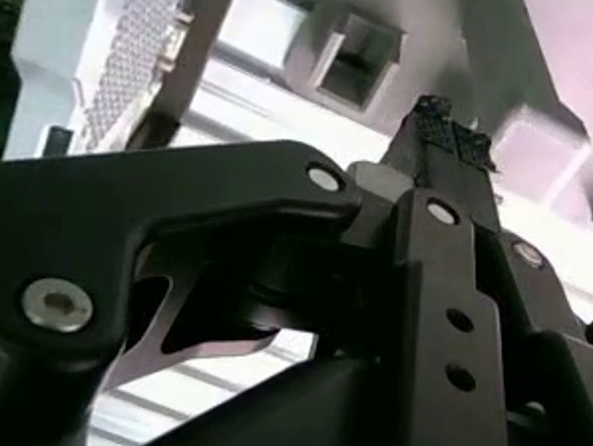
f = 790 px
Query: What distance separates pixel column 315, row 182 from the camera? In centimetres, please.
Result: 11.2
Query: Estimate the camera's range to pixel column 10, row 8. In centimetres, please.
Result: 35.2
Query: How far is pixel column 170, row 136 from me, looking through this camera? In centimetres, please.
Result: 36.5
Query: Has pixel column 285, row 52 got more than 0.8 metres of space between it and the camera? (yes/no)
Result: no
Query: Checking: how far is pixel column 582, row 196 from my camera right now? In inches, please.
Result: 15.1
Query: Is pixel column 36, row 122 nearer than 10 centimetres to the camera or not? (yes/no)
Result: no
